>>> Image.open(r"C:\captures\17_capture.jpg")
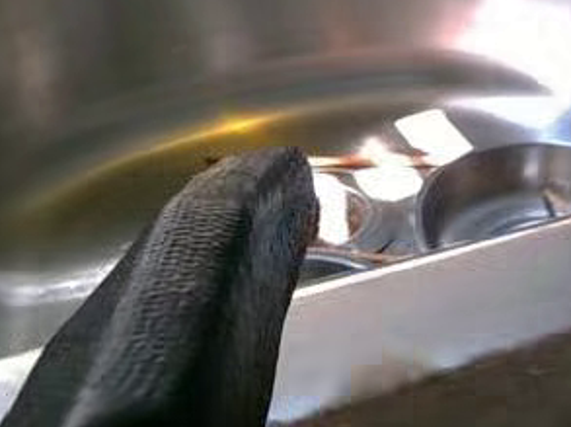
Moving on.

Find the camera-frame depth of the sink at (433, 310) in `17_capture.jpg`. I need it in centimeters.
12.0 cm
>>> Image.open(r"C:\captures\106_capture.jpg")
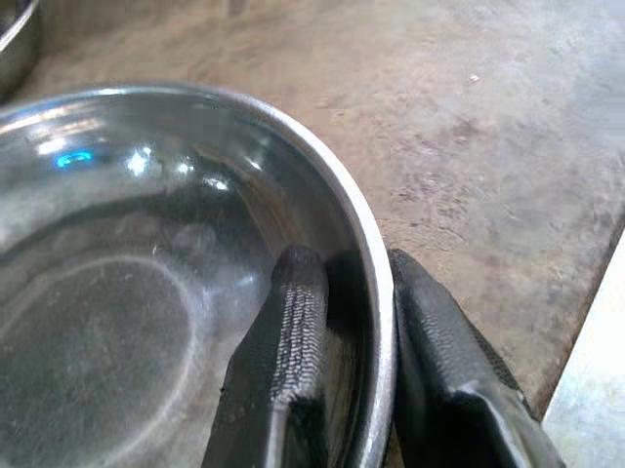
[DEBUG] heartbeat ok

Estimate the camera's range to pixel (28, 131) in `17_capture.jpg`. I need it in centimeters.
51.9 cm
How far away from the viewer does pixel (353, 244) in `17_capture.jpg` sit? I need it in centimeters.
49.8 cm
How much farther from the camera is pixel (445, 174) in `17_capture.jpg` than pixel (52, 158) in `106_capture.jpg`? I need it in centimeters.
31.3 cm
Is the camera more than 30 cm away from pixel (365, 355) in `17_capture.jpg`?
nope
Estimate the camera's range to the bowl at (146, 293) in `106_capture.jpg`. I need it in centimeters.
13.2 cm
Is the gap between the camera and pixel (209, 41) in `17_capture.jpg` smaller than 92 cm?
yep
